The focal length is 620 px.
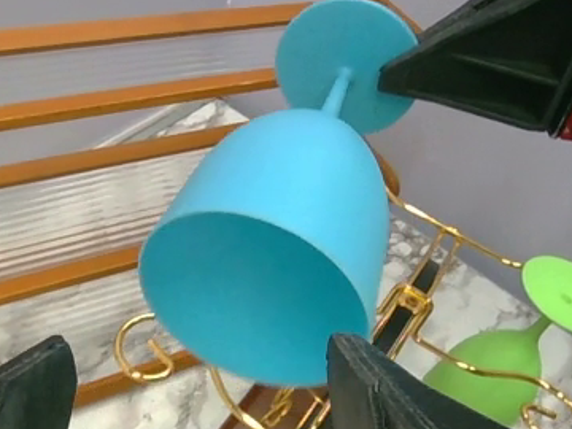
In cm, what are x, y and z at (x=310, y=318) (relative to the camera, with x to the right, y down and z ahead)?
(0.8, 3.5, 20.6)

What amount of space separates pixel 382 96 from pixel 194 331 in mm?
168

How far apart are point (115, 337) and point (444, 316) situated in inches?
15.81

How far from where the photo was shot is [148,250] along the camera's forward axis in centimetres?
20.2

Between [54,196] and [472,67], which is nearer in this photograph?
[472,67]

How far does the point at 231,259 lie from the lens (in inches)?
8.07

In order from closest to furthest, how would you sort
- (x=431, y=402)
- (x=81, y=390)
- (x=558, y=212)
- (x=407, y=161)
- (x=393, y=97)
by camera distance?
(x=431, y=402)
(x=393, y=97)
(x=81, y=390)
(x=558, y=212)
(x=407, y=161)

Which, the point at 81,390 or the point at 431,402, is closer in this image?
the point at 431,402

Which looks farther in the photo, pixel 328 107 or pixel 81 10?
pixel 81 10

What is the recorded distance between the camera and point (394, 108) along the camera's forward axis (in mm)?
328

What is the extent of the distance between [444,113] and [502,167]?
100mm

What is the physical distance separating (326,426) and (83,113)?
26.5cm

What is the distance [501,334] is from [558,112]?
0.276 m

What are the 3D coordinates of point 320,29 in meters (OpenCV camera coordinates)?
(0.016, -0.089, 0.315)

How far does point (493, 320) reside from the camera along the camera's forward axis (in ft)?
2.630

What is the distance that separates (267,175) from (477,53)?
14.4 cm

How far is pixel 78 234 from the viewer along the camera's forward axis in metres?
0.588

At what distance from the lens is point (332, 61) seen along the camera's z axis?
321mm

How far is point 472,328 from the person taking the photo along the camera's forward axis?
2.564 ft

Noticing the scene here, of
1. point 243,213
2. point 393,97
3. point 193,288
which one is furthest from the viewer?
point 393,97

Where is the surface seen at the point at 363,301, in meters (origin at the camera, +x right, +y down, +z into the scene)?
(0.023, 0.027, 0.194)

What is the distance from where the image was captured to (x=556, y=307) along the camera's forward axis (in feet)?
1.502

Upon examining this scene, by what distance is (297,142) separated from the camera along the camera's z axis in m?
0.227
